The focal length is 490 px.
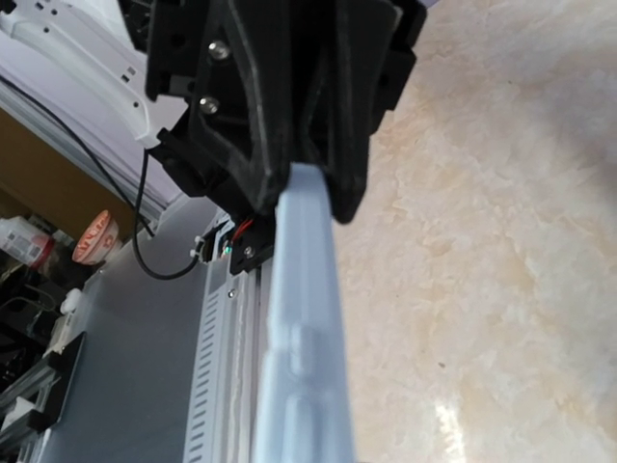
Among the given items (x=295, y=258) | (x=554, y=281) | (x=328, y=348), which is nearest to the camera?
(x=328, y=348)

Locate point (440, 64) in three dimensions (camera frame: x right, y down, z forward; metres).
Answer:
(0.144, -0.178, 0.496)

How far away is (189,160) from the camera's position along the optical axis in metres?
0.488

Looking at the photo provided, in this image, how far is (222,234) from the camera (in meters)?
0.616

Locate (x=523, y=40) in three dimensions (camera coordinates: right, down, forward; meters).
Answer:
(0.205, -0.179, 0.419)

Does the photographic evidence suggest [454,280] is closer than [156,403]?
Yes

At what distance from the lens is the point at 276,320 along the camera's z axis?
74 millimetres

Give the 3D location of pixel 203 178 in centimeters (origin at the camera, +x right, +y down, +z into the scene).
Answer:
(-10.4, -5.5, 50.6)

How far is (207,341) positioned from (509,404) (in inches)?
12.57

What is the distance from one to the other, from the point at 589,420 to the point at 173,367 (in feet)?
1.341

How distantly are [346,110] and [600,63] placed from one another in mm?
320

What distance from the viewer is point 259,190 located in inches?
4.78

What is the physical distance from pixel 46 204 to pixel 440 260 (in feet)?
5.149

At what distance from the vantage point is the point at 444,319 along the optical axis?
1.006 feet

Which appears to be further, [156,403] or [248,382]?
[156,403]

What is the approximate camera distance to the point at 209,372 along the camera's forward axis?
451 mm

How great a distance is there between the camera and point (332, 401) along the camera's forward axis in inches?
2.37

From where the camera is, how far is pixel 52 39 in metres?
0.405

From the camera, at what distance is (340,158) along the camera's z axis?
4.65 inches

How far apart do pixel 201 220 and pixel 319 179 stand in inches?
23.20

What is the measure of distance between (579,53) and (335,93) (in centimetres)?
33.3

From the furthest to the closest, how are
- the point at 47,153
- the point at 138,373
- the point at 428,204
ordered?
the point at 47,153
the point at 138,373
the point at 428,204

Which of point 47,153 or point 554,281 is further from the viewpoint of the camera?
point 47,153
